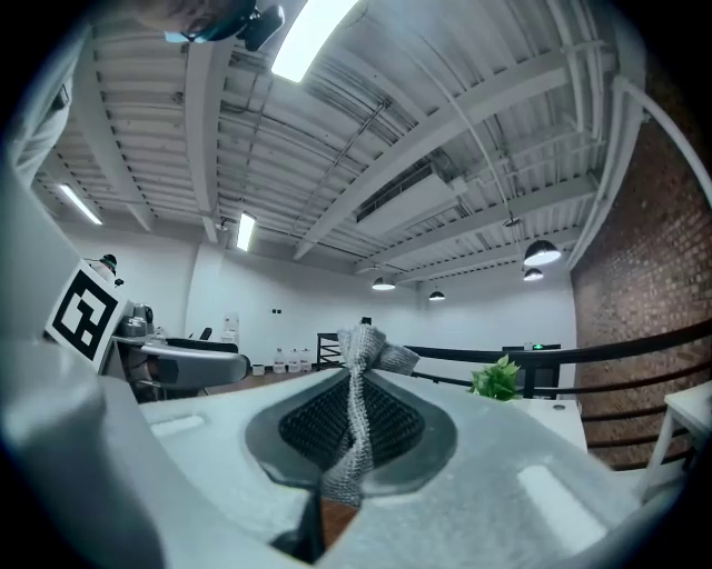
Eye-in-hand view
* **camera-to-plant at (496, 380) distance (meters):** 0.38
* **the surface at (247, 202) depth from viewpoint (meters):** 2.44
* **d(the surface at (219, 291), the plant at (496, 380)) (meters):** 4.36
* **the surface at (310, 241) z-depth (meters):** 3.30
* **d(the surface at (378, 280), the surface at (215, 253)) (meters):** 3.78
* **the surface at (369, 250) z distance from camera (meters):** 4.39
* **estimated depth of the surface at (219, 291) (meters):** 3.08
